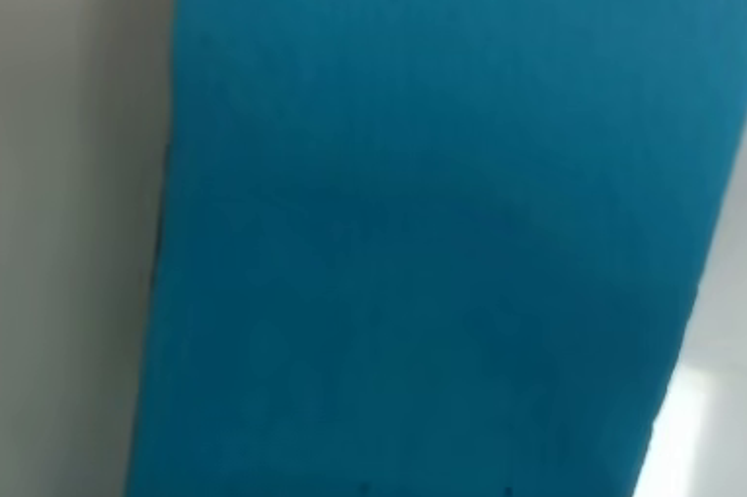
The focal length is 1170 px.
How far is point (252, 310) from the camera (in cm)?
10.8
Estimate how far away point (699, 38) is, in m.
0.103
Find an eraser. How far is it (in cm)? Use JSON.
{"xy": [463, 283], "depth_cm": 10.8}
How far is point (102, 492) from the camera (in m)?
0.123
